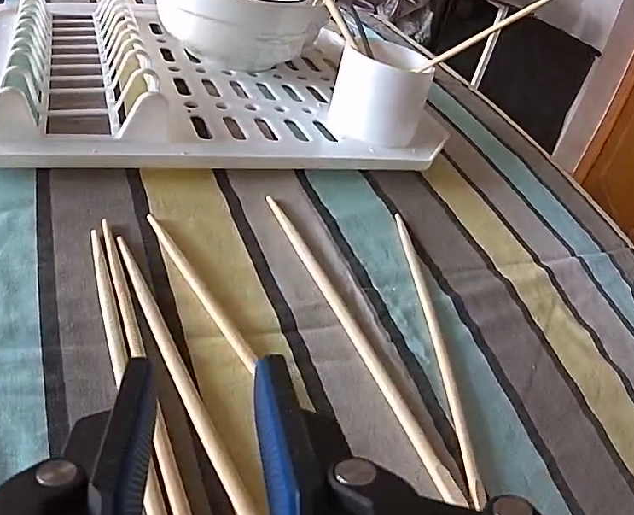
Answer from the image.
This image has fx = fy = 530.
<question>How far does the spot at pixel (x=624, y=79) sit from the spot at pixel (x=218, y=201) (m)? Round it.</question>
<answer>2.23 m.</answer>
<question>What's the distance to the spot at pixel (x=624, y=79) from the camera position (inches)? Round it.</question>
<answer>74 in.</answer>
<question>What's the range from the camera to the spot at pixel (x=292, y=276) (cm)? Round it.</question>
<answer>26 cm.</answer>
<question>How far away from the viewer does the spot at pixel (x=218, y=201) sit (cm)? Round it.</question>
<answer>28 cm.</answer>
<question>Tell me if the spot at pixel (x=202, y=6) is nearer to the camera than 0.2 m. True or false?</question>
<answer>False.</answer>
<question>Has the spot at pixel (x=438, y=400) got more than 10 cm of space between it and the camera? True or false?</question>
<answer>True.</answer>
